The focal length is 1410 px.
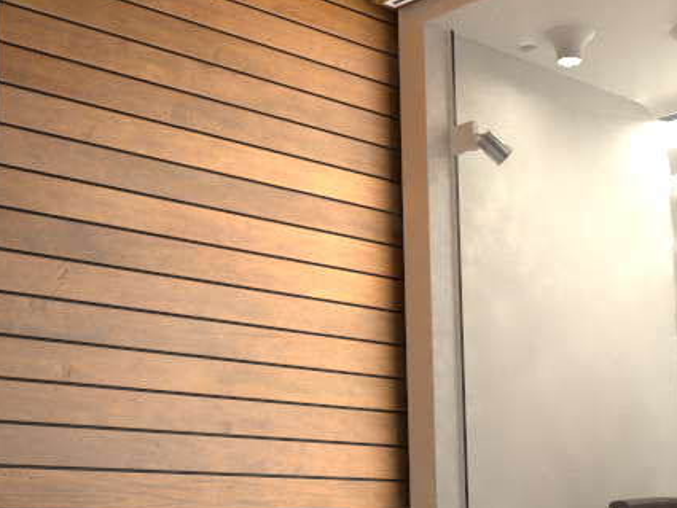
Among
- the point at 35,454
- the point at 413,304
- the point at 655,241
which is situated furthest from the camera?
the point at 655,241

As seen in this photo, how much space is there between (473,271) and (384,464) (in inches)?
34.2

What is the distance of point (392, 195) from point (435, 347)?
2.20 ft

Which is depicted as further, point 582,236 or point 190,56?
point 582,236

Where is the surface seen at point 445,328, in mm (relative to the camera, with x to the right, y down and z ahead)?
(417, 293, 5511)

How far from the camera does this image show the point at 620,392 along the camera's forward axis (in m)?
6.20

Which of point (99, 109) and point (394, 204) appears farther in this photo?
point (394, 204)

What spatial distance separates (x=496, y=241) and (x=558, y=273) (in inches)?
15.8

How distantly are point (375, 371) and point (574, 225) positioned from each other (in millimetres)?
1286

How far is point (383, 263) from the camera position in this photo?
18.4 feet

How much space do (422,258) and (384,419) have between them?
25.6 inches

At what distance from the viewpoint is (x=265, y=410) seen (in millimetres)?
5080

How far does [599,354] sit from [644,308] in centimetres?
43

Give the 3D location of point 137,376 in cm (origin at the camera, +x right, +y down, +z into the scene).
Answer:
(-66, 41, 475)

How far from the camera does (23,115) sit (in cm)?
466

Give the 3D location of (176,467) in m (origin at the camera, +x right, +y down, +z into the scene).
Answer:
(-0.54, 0.72, 4.78)

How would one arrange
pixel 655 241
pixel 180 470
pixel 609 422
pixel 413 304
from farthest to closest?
pixel 655 241 → pixel 609 422 → pixel 413 304 → pixel 180 470

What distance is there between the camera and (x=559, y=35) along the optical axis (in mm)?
5802

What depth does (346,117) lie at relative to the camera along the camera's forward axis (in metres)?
5.62

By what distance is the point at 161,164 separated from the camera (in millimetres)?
4982

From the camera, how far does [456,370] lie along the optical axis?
5.51m

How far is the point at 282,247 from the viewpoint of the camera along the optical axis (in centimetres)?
528
